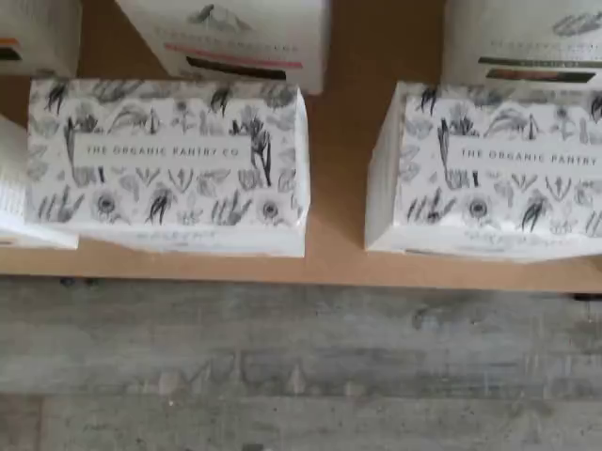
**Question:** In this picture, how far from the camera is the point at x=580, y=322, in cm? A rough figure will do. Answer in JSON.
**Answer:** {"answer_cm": 49}

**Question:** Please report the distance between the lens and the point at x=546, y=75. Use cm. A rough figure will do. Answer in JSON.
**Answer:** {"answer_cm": 40}

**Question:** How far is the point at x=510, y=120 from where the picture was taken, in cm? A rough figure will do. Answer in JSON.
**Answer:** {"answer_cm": 24}

